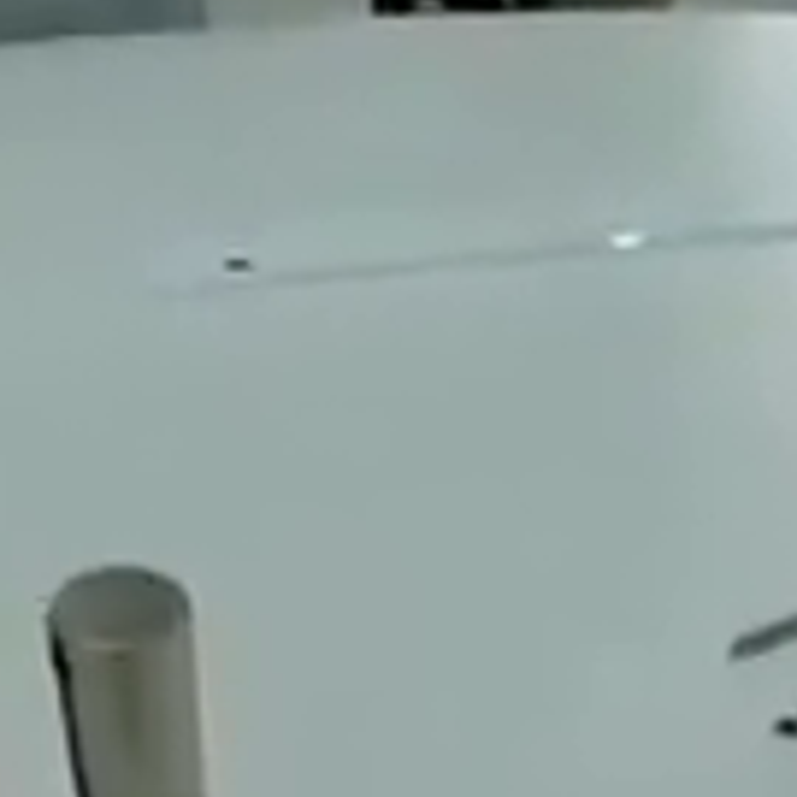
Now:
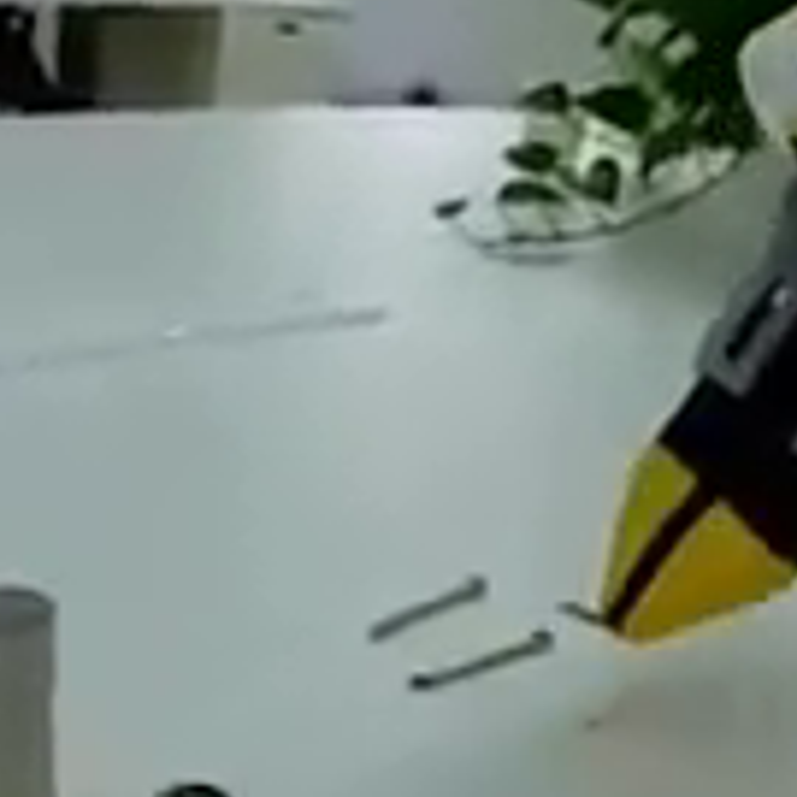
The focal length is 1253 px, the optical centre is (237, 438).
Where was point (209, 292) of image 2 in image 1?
[615, 198]
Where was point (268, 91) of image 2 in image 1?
[723, 1]
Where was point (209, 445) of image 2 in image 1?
[579, 378]
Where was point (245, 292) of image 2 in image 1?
[657, 199]
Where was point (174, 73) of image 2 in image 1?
out of view
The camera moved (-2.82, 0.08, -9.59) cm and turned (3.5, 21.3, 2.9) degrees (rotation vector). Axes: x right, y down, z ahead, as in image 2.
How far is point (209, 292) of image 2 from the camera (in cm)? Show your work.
In image 1: (615, 198)
Lens distortion: too large to triangulate
Depth by eye ≈ 67.3 cm
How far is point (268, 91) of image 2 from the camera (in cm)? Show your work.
In image 1: (723, 1)
Lens distortion: too large to triangulate
Depth by eye ≈ 340.6 cm
